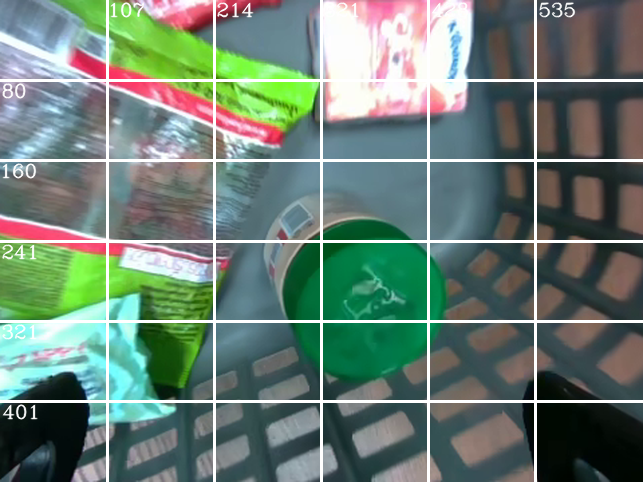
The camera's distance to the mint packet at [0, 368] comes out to 0.197 m.
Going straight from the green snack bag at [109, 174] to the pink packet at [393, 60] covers 0.139 m.
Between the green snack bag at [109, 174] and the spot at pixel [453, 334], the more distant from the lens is the spot at pixel [453, 334].
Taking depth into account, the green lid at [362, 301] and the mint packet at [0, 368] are 0.172 m apart.
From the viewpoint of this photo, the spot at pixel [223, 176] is 0.194 m away.
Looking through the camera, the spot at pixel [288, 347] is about 0.256 m away.
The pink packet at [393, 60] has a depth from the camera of 0.209 m.
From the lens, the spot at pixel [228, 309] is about 0.253 m away.
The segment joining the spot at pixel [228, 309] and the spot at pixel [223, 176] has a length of 0.091 m.
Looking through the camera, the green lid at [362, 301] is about 0.174 m away.
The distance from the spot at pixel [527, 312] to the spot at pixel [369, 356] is 0.090 m.
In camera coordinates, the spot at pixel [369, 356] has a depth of 0.181 m.
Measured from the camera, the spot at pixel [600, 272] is 0.197 m away.
